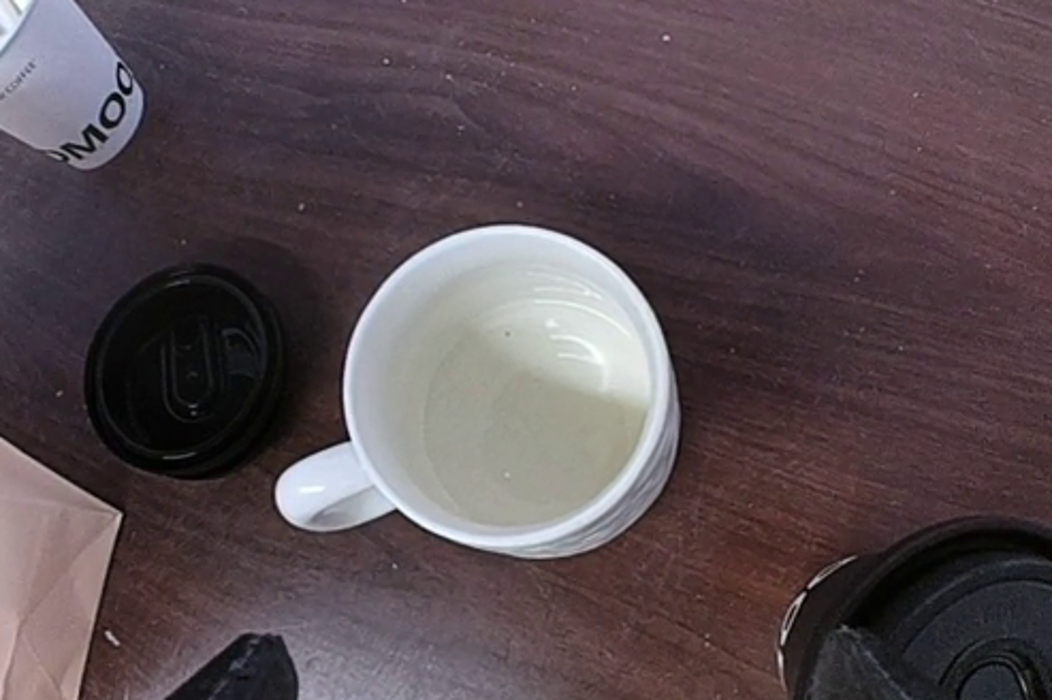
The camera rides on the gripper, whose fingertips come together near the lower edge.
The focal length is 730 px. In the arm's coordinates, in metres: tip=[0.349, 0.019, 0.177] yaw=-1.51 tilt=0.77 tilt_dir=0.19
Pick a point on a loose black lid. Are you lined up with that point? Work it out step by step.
Loose black lid: at (184, 368)
Spot straight below the gripper: (612, 603)
Error right in the picture ~ -0.173 m
Error up in the picture ~ 0.090 m
Picture right, in the arm's axes = (cos(yaw), sin(yaw)) = (cos(-1.51), sin(-1.51)) = (0.061, -0.998)
Picture up, in the arm's axes = (-sin(yaw), cos(yaw)) = (0.998, 0.061)
Move = error right * picture right + error up * picture up = -0.173 * (0.061, -0.998) + 0.090 * (0.998, 0.061) = (0.079, 0.178) m
Target = tip + move = (0.349, 0.019) + (0.079, 0.178) = (0.428, 0.197) m
Length of the move = sqrt(0.079**2 + 0.178**2) = 0.195 m
Lined up (within 0.02 m)? 0.195 >= 0.02, so no
